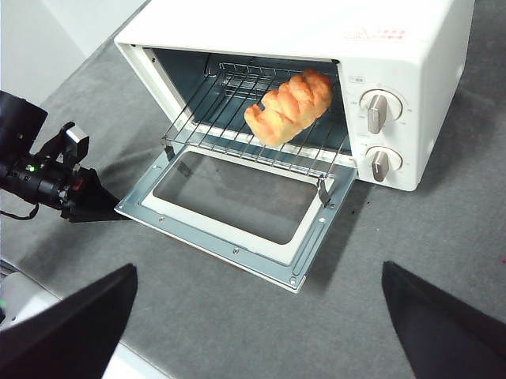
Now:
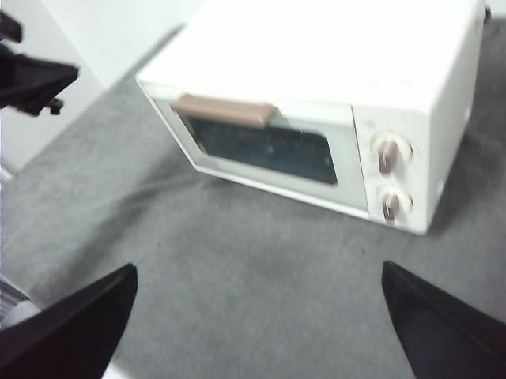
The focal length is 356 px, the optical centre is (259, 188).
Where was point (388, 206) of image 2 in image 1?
[377, 166]
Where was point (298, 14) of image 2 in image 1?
out of view
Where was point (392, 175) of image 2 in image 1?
[381, 133]
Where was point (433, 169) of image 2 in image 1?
[423, 125]
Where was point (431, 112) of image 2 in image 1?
[421, 65]
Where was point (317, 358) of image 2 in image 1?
[307, 318]
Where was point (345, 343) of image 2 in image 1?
[335, 302]
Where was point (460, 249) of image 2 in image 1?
[449, 208]
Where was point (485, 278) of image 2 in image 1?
[474, 235]
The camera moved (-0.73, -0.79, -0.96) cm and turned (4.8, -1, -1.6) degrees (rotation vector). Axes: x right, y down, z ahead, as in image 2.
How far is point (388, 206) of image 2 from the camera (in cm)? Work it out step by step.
In image 1: (377, 166)
Lens distortion: small
Without the rotation = (377, 166) rotated by (-4.8, 1, 1.6) degrees = (384, 199)
Shift in y = 199 - 206 = -7 px, too small to triangulate
Estimated depth: about 36.2 cm
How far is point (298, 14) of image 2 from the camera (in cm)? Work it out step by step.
In image 1: out of view, so can't triangulate
Estimated depth: about 43.2 cm
